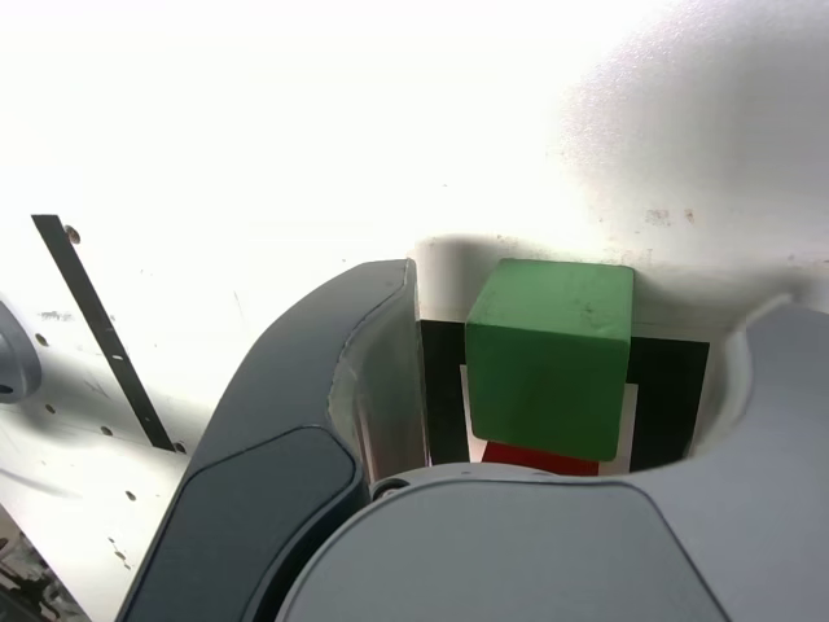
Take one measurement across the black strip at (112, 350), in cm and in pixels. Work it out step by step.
Physical size ≈ 14.8 cm
Endpoints: (44, 215), (162, 448)
Apparent size = √((162 - 44)² + (448 - 215)²) = 261 px
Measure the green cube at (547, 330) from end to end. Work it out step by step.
Physical size ≈ 5.4 cm
Endpoints: (539, 449), (553, 263)
Apparent size = √((553 - 539)² + (449 - 263)²) = 187 px
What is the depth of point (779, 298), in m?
0.136
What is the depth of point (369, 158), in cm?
16.1
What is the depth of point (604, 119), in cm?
13.0
